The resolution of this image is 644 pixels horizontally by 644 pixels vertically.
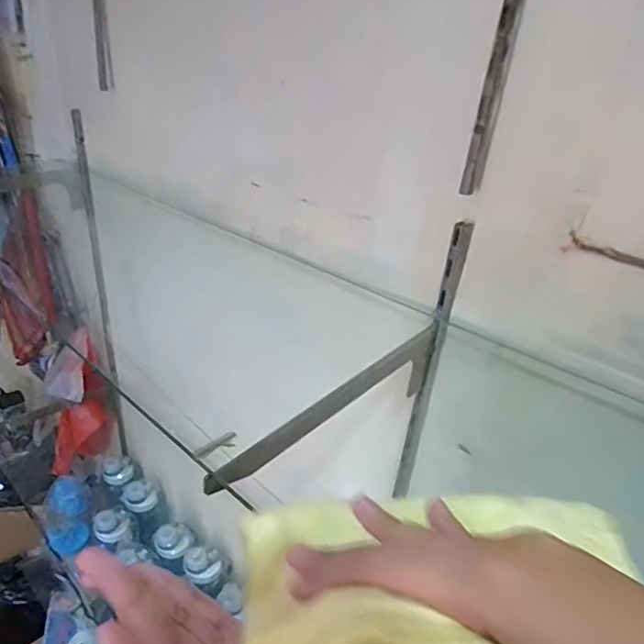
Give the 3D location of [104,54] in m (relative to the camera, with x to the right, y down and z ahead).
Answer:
(-0.284, -0.340, 0.735)

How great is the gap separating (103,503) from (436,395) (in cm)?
80.0

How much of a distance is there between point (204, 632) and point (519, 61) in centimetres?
39.0

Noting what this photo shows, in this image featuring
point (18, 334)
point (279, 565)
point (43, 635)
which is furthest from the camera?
point (43, 635)

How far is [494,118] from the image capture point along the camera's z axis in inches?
16.54

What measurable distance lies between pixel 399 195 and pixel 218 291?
57.3 cm

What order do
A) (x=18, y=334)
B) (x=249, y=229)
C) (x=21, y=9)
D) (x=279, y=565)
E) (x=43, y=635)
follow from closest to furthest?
(x=279, y=565)
(x=249, y=229)
(x=21, y=9)
(x=18, y=334)
(x=43, y=635)

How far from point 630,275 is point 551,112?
0.384 ft

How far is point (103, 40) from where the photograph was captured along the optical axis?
28.79 inches

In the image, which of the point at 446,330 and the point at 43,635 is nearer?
the point at 446,330

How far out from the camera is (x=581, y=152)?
401mm

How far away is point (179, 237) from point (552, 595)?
2.768 ft

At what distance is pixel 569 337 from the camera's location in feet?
1.393

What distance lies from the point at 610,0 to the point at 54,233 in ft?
3.058

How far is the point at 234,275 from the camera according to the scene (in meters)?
1.003

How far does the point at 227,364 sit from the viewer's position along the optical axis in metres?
1.068

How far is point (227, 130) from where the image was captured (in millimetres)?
636

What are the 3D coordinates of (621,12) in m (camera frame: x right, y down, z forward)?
(0.170, -0.177, 0.378)

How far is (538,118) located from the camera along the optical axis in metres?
0.410

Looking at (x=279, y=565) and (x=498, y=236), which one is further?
(x=498, y=236)

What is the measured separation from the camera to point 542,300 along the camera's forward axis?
43.0 cm

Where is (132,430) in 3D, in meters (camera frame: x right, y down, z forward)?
(-0.398, 0.227, 1.110)

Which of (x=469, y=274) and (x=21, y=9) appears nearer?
(x=469, y=274)
